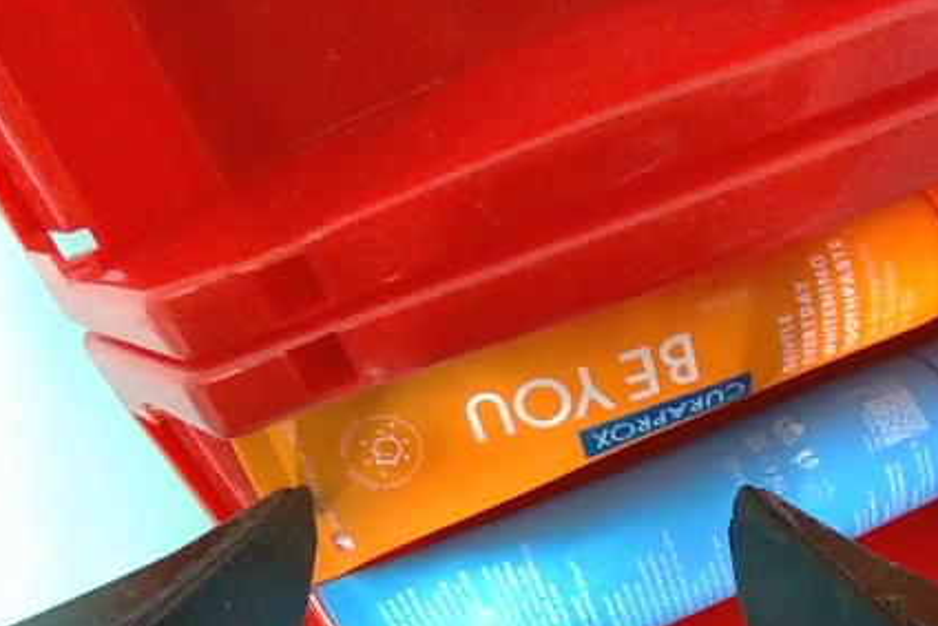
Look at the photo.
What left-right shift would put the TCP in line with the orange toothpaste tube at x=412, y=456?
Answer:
Should be 1.9 centimeters to the left.
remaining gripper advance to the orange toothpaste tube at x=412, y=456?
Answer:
Around 0.7 centimeters forward.
